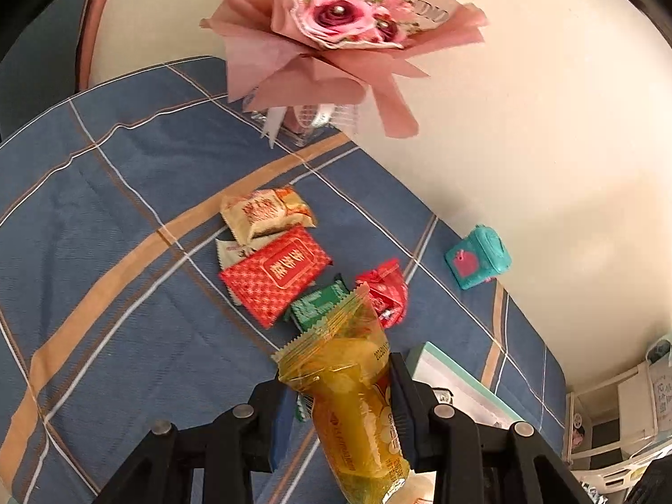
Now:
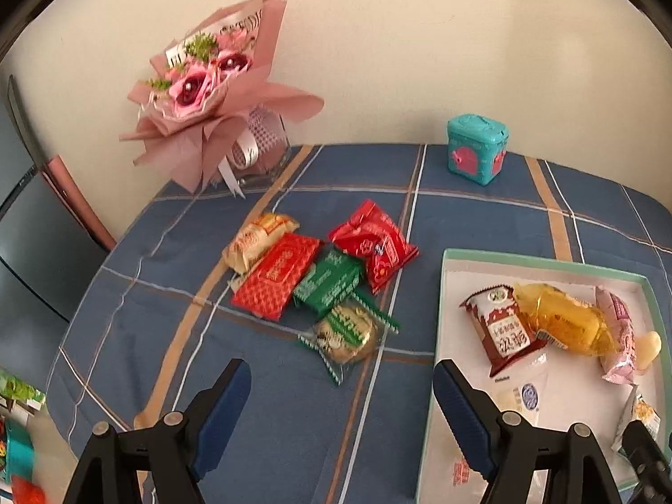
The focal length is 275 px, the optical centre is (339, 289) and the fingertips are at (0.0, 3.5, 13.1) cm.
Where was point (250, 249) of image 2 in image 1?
[263, 222]
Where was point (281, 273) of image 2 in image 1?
[286, 276]
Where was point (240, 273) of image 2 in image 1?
[236, 240]
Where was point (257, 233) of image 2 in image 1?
[277, 208]
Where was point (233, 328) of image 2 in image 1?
[198, 297]
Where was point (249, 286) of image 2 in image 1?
[249, 271]
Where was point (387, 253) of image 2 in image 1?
[389, 320]
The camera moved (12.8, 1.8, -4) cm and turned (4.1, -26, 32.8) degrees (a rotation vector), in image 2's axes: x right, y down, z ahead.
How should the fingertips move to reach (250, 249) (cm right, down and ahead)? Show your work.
Same point in image 1: (263, 222)
Lens distortion: small
Corrected for the turn = (263, 222) rotated by (-4.1, 26, -32.8) degrees = (366, 259)
Disparity in x = 366 - 250 = 116 px
Pixels from centre = 366 - 339 = 27 px
Depth = (focal length × move right - pixels from centre × move ahead) / disparity = (275 × 12.8 - 27 × (-4)) / 116 = (3520 - (-108)) / 116 = 3628 / 116 = 31.3 cm
Right of the camera ≈ -10.7 cm
Down from the camera ≈ -4.8 cm
Offset = (right, down, depth) - fingertips = (-10.7, -4.8, 31.3) - (0.0, 3.5, 13.1) = (-10.7, -8.3, 18.2) cm
Between the fingers? no
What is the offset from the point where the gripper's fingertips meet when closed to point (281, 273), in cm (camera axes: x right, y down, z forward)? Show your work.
Same point in image 1: (286, 276)
Lens distortion: small
Corrected for the turn = (286, 276) rotated by (-4.1, 26, -32.8) degrees = (413, 290)
Disparity in x = 413 - 281 = 132 px
Pixels from centre = 413 - 339 = 74 px
Depth = (focal length × move right - pixels from centre × move ahead) / disparity = (275 × 12.8 - 74 × (-4)) / 132 = (3520 - (-296)) / 132 = 3816 / 132 = 28.9 cm
Right of the camera = (x - centre x) × depth / focal length = (281 - 339) × 28.9 / 275 = -6.1 cm
Down from the camera = (y - centre y) × depth / focal length = (273 - 289) × 28.9 / 275 = -1.7 cm
Offset = (right, down, depth) - fingertips = (-6.1, -1.7, 28.9) - (0.0, 3.5, 13.1) = (-6.1, -5.2, 15.8) cm
Between the fingers? no
